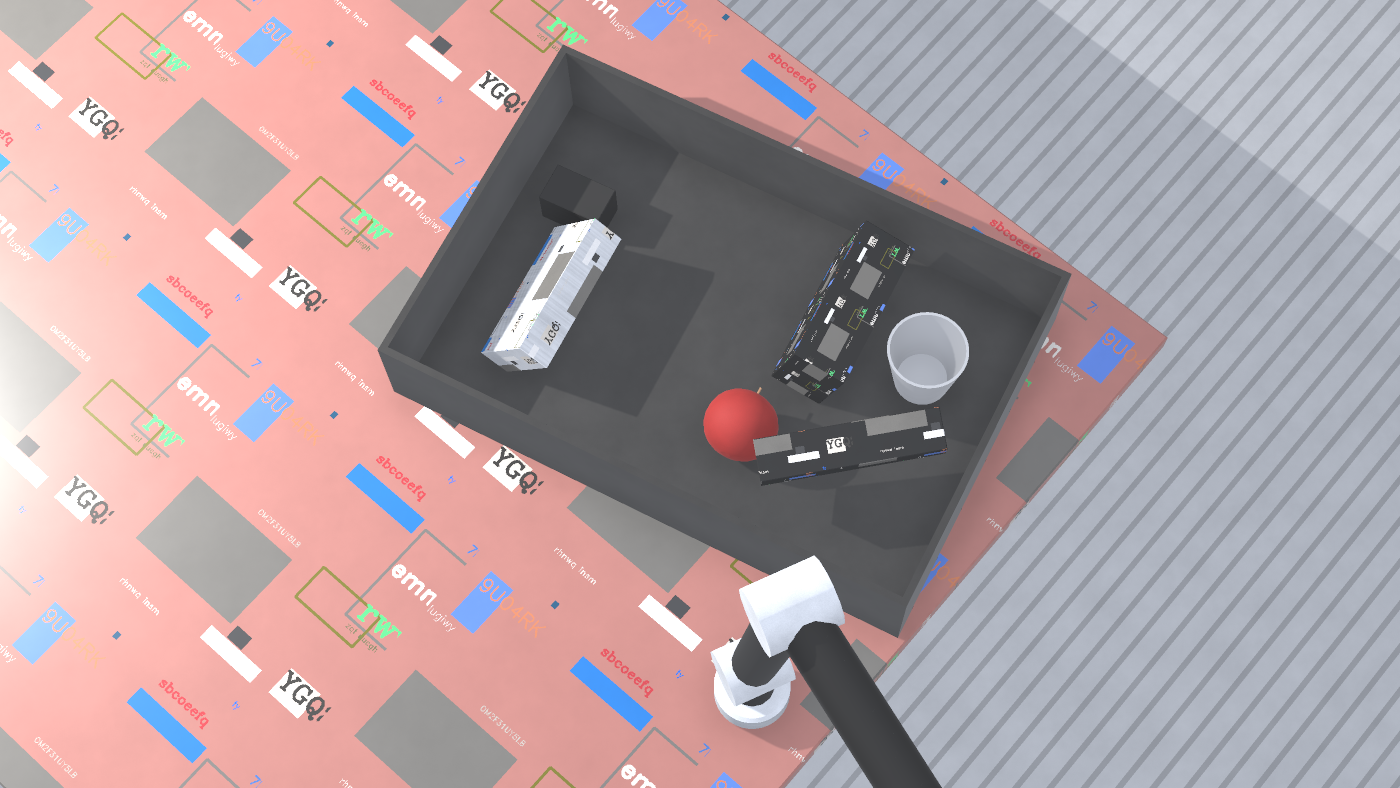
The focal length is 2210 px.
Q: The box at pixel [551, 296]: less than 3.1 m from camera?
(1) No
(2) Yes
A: 2
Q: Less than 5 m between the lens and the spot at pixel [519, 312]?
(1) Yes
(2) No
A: 1
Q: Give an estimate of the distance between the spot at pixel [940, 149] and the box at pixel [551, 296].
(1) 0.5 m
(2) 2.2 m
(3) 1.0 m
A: 3
